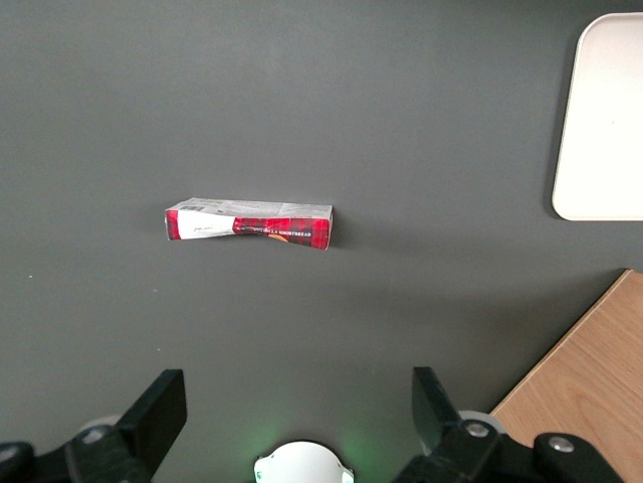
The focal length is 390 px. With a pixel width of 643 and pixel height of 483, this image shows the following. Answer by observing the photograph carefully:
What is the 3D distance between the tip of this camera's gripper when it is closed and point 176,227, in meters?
0.384

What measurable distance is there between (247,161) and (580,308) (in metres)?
0.566

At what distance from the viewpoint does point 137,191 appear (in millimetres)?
595

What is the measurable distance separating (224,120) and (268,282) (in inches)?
10.01

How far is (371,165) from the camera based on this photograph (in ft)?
1.854

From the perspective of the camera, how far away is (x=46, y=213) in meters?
0.613

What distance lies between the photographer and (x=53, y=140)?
57.7 cm

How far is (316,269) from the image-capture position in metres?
0.618

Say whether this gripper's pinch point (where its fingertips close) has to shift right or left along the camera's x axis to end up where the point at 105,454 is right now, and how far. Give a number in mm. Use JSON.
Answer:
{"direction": "left", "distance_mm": 42}

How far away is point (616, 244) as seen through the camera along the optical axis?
22.83 inches

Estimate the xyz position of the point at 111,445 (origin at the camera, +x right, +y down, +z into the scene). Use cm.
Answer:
(-5.5, 5.1, 9.9)

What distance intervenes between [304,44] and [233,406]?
0.606m

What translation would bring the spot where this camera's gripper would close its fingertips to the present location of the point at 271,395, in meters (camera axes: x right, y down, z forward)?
(-0.082, 0.214, 0.531)

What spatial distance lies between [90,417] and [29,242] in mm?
347

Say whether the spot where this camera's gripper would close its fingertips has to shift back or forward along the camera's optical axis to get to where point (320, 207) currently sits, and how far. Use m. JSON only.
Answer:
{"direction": "forward", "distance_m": 0.403}

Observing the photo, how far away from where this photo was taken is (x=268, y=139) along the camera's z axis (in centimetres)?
56.1

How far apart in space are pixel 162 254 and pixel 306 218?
0.275m

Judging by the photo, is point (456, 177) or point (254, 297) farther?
point (254, 297)

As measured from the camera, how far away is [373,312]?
0.635m

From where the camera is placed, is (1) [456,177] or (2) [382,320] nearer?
(1) [456,177]

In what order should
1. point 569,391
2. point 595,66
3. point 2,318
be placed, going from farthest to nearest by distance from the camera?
point 2,318 > point 569,391 > point 595,66

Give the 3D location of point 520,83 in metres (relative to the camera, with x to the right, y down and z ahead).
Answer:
(0.265, -0.220, 0.522)

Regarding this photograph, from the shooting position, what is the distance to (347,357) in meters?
0.663

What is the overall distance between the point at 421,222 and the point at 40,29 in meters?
0.597

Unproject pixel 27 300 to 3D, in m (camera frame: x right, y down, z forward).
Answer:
(-0.508, 0.092, 0.662)

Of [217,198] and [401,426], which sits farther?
[401,426]

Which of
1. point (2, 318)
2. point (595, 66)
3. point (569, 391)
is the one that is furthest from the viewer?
point (2, 318)
